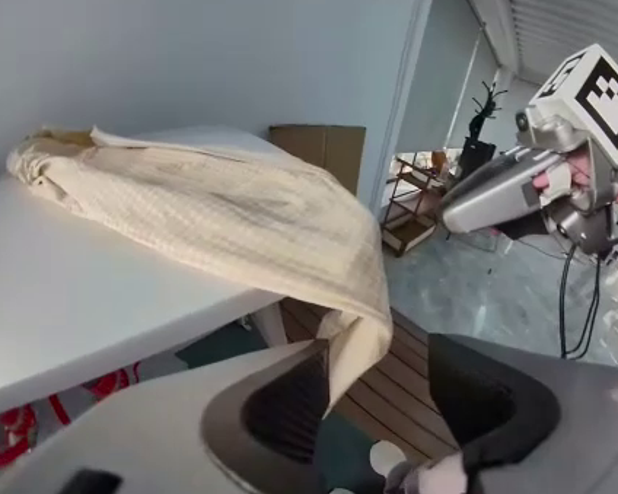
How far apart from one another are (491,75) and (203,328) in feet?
15.35

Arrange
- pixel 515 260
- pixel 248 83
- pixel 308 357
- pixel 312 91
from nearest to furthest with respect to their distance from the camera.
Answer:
pixel 308 357, pixel 248 83, pixel 312 91, pixel 515 260

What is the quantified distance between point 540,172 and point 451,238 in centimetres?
241.2

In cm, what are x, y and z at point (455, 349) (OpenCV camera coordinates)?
(5.5, 4.2, 7.0)

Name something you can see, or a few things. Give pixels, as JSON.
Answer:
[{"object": "pants", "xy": [236, 207]}]

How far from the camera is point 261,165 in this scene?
0.791 ft

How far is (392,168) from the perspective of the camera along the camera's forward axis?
62.49 inches

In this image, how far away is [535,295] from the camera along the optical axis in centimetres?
134.7

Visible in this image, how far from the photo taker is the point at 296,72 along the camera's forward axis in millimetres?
751

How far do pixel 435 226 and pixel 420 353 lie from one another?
4.941 feet

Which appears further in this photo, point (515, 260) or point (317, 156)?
point (515, 260)

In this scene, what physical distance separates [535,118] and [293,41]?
0.91m

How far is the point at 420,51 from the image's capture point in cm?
122.9

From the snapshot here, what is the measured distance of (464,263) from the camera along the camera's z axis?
1.74 m

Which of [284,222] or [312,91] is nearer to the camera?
[284,222]

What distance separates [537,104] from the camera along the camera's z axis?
10.0cm

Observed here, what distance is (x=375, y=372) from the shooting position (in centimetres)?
88.9

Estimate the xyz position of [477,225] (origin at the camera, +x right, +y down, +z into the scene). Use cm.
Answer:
(12.9, -1.6, 13.7)
